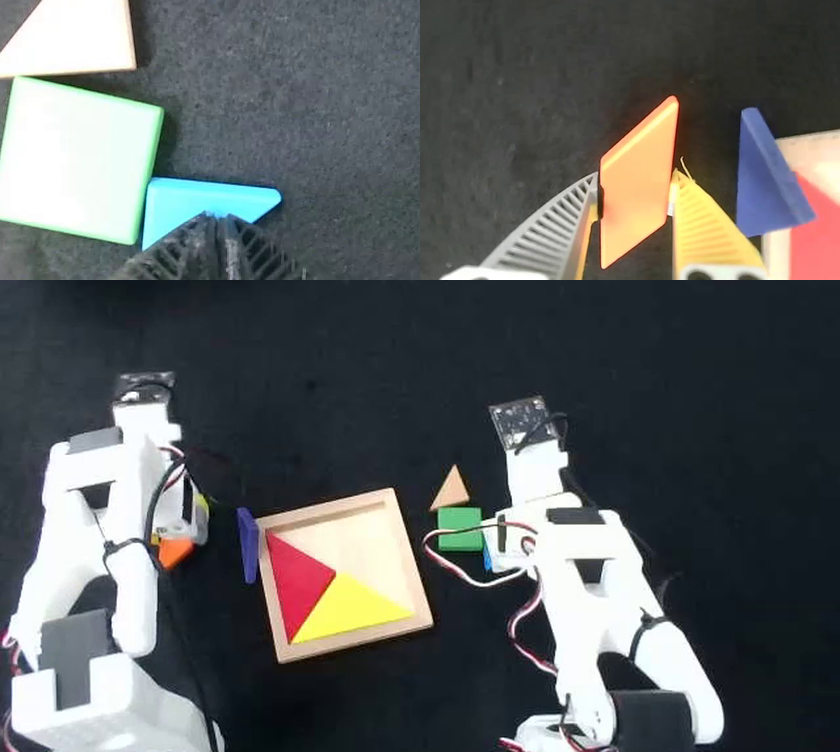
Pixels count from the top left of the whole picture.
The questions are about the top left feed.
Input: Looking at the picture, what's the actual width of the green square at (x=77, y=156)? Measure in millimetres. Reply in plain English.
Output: Looks like 37 mm.
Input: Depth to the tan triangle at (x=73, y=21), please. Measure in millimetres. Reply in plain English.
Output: The depth is 117 mm.
